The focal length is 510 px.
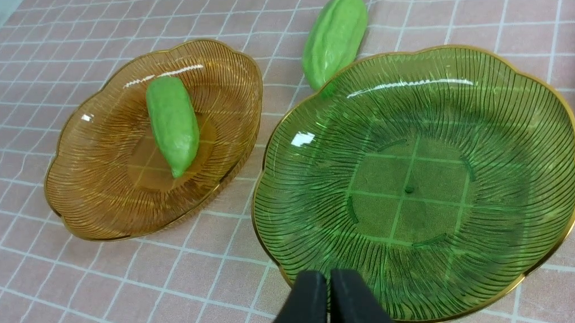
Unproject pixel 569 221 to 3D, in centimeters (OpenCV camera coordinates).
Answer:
(15.4, 3.3, 27.3)

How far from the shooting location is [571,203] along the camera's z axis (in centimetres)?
27.9

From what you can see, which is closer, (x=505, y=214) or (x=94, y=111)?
(x=505, y=214)

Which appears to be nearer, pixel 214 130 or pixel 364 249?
pixel 364 249

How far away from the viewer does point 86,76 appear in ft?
2.274

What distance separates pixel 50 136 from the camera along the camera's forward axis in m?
0.656

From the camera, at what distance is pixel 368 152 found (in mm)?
370

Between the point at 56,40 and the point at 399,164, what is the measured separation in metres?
0.627

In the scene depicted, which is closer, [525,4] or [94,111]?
[525,4]

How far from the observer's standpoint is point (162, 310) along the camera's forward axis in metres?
0.439

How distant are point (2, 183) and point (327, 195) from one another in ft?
1.550

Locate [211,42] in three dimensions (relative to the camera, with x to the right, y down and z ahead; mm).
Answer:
(-78, -122, 533)

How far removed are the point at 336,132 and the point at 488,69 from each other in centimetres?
12.0

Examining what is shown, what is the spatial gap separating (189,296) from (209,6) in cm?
36.6

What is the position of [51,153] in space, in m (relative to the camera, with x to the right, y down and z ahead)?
(-0.286, -0.009, 0.635)

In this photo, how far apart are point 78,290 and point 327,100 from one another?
30.3 cm

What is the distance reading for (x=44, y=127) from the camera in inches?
26.51

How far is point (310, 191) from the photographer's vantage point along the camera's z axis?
0.387 meters

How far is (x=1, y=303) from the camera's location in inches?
21.23

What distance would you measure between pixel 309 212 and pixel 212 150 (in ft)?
0.535

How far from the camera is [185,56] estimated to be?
0.554 metres
